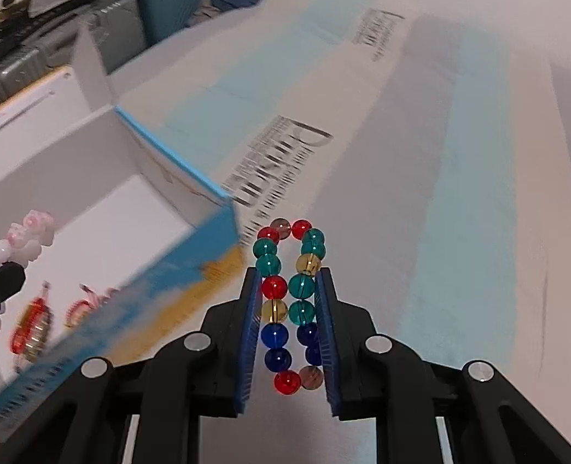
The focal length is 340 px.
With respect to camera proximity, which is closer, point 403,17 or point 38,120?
point 38,120

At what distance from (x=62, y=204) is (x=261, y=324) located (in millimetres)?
374

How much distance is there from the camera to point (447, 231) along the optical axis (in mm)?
409

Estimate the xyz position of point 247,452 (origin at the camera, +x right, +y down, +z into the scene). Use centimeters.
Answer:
(-3.5, 20.2, 25.8)

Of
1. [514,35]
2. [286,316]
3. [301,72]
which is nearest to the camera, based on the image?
[286,316]

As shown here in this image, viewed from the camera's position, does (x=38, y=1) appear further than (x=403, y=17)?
No

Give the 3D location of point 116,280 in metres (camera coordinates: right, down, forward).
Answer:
(-0.194, 0.060, 0.352)

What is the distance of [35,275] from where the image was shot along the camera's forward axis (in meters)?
0.347

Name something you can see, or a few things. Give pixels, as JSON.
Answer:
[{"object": "box", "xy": [173, 191]}]

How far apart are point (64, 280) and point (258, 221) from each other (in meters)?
0.258

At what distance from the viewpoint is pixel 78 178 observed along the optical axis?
1.227 feet

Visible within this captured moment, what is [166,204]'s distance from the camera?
41.7 cm

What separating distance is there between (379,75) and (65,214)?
0.643m

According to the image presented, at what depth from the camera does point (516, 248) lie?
39.0 cm

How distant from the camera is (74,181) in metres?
0.370

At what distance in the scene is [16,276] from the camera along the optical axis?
0.134 m

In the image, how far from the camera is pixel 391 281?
366 mm

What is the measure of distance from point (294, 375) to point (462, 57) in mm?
875
